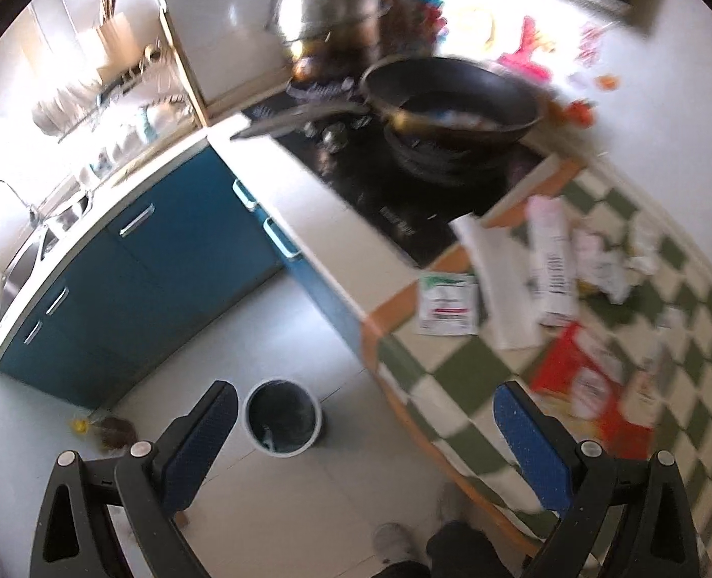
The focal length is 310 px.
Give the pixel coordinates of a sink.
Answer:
[24,252]

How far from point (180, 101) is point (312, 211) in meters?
0.588

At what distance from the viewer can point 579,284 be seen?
13.33 inches

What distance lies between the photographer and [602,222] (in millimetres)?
384

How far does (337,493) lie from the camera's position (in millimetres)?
884

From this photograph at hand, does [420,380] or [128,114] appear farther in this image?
[128,114]

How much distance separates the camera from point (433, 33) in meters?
0.476

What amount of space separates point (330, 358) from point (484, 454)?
0.881 metres

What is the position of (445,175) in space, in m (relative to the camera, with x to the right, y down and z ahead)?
(0.136, -0.174, 0.436)

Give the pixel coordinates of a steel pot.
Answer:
[327,13]

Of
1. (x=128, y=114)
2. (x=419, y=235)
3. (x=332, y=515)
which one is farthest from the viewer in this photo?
(x=332, y=515)

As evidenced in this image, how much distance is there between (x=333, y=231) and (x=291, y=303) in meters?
0.866

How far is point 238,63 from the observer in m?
0.641

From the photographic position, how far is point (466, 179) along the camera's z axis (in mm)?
440

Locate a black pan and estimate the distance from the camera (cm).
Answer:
(453, 101), 46.0 cm

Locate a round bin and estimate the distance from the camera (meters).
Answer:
(284,415), 0.919 meters

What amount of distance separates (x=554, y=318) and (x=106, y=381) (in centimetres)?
151.5

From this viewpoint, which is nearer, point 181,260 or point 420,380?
point 420,380

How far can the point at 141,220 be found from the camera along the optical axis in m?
0.722

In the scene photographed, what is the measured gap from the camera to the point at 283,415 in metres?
0.919

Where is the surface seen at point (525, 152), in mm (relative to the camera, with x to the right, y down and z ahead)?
(309, -253, 466)
